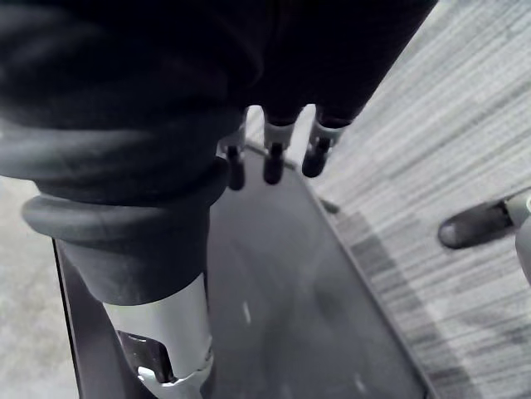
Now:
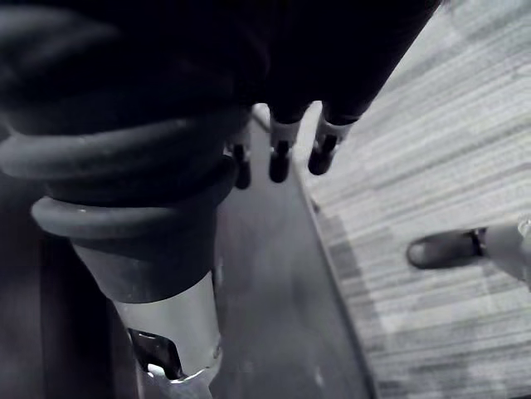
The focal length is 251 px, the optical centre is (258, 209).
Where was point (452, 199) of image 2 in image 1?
[473, 172]
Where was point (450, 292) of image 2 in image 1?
[492, 267]
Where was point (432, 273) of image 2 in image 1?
[469, 251]
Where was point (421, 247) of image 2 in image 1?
[452, 226]
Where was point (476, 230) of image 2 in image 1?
[505, 199]
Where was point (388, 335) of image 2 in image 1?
[436, 322]
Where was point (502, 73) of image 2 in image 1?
[495, 36]
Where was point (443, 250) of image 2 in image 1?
[475, 226]
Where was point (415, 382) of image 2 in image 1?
[475, 366]
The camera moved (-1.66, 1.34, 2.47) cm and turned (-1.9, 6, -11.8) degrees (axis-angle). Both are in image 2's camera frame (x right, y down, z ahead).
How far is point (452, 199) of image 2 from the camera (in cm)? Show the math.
In image 1: (473, 172)
Lens distortion: small
Corrected for the turn = (473, 172) rotated by (1.9, -6, 11.8) degrees = (435, 206)
Parallax in x = 435 − 452 = -17 px
Pixels from centre = 435 − 258 = 177 px
Depth = (focal length × move right − pixels from centre × move ahead) / parallax = (251 × (-1.66) − 177 × 2.47) / (-17) = (-416.66 − 437.19) / (-17) = -853.85 / (-17) = 50.2 cm
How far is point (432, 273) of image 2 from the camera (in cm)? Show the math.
In image 1: (469, 251)
Lens distortion: small
Corrected for the turn = (469, 251) rotated by (1.9, -6, 11.8) degrees = (416, 276)
Parallax in x = 416 − 432 = -16 px
Pixels from centre = 416 − 258 = 158 px
Depth = (focal length × move right − pixels from centre × move ahead) / parallax = (251 × (-1.66) − 158 × 2.47) / (-16) = (-416.66 − 390.26) / (-16) = -806.92 / (-16) = 50.4 cm
